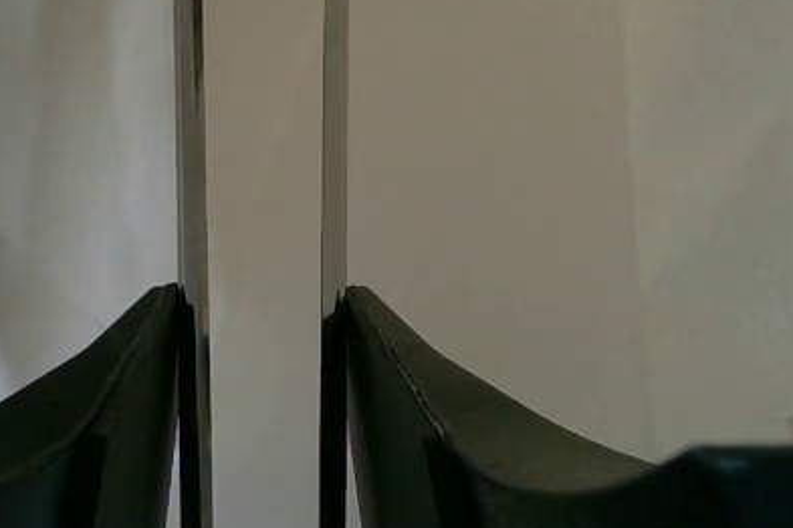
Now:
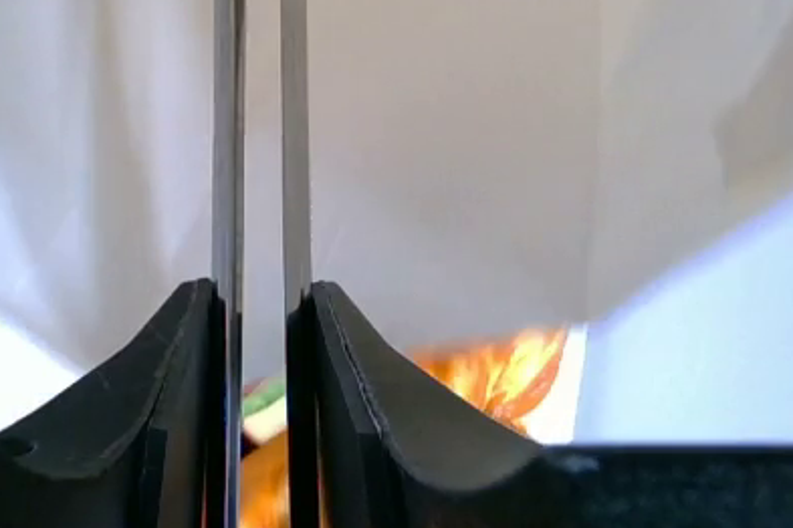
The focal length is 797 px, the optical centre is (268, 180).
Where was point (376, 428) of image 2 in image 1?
on the gripper
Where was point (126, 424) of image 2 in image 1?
on the gripper
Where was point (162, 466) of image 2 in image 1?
on the gripper
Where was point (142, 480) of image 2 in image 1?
on the gripper
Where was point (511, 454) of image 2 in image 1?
on the gripper
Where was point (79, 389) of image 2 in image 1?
on the gripper
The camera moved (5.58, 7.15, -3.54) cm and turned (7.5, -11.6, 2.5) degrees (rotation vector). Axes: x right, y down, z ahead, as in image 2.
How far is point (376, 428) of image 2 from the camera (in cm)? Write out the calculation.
In image 1: it moves with the camera, so can't triangulate
Depth ≈ 8.2 cm
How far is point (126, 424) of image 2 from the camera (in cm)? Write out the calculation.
In image 1: it moves with the camera, so can't triangulate
Depth ≈ 8.1 cm
